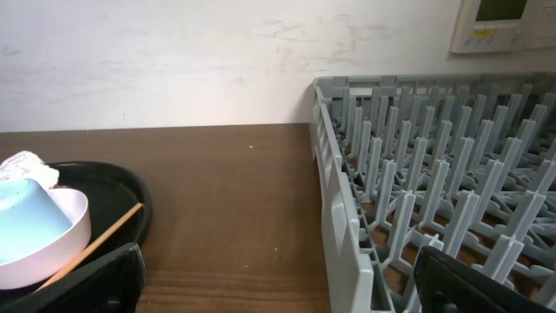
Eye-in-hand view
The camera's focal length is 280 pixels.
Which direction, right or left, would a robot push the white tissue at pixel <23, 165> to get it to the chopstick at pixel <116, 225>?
right
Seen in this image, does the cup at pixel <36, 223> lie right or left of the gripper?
left
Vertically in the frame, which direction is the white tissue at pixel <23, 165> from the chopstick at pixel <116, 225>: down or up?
up
